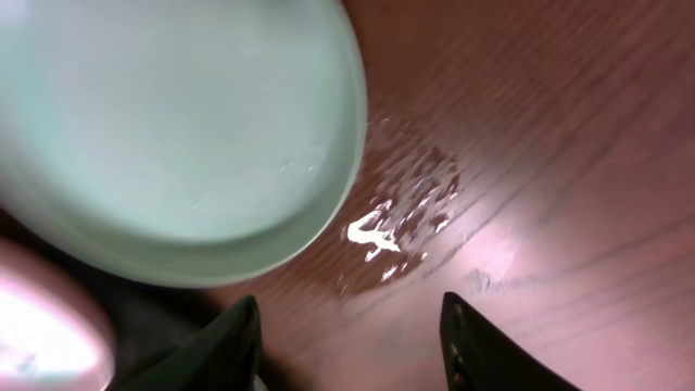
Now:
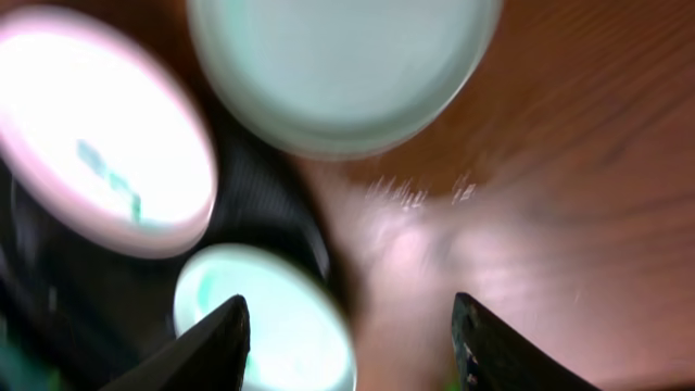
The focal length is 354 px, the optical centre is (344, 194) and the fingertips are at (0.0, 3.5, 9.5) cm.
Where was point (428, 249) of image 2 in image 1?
[376, 339]
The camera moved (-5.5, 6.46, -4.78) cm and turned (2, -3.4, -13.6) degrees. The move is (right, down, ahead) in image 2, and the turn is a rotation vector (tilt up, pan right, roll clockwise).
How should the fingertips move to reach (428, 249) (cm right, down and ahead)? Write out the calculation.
In image 1: (376, 339)
Lens distortion: small
With the camera's turn undone = (376, 339) rotated by (-2, 3.4, 13.6) degrees = (360, 360)
Disparity in y = 360 - 249 = 111 px
Pixels from centre = 360 - 194 = 166 px
Depth = (focal length * move down - pixels from centre * move ahead) / disparity = (354 * 6.46 - 166 * (-4.78)) / 111 = (2286.84 - (-793.48)) / 111 = 3080.32 / 111 = 27.8 cm
Right of the camera = (x - centre x) * depth / focal length = (428 - 344) * 27.8 / 354 = 6.6 cm
Down from the camera = (y - centre y) * depth / focal length = (249 - 194) * 27.8 / 354 = 4.3 cm
From the fingertips = (right, down, depth) - fingertips = (6.6, 4.3, 27.8) - (0.0, 3.5, 9.5) = (6.6, 0.8, 18.3) cm
Would closing now pinch that exact spot? no
